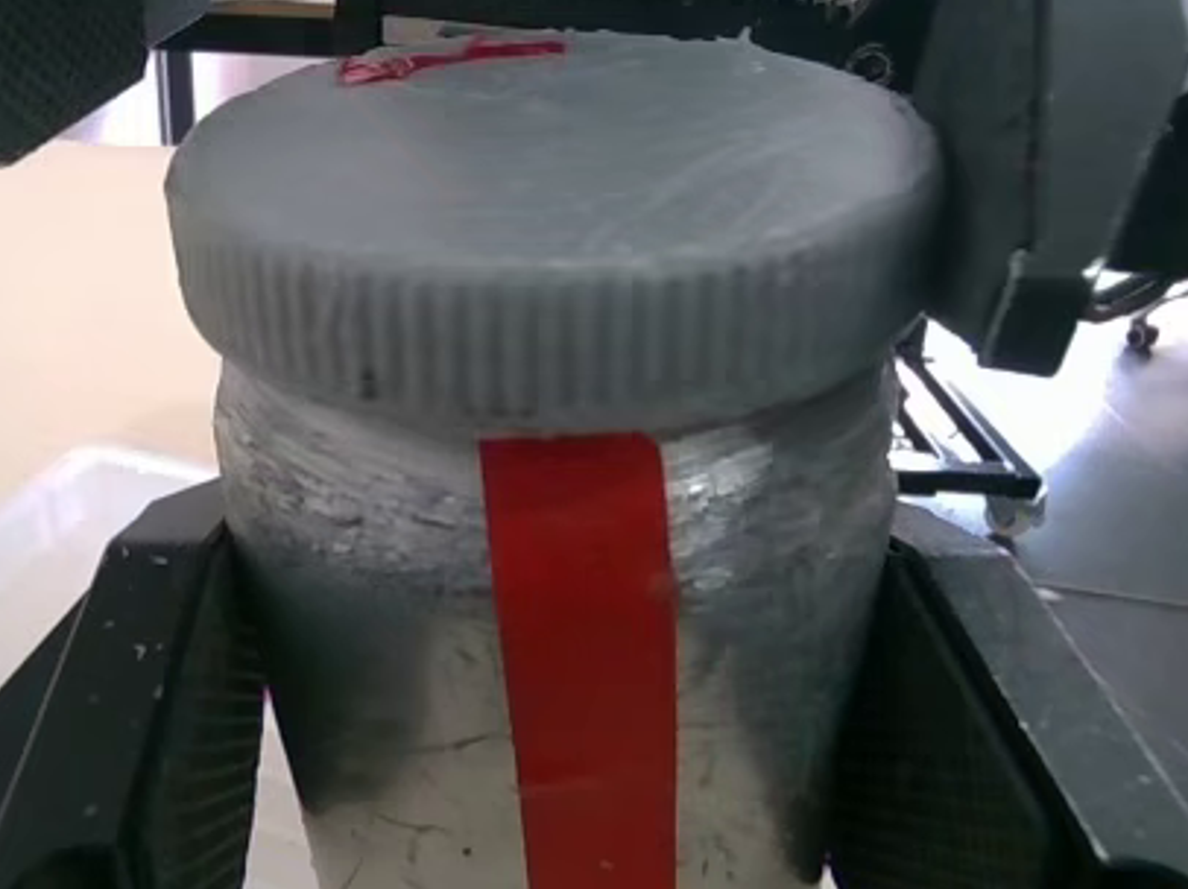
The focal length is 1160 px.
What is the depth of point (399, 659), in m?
0.069
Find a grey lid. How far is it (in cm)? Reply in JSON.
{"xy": [624, 235], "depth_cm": 5.9}
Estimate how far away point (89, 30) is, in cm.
9.7
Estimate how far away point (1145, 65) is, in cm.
6.3
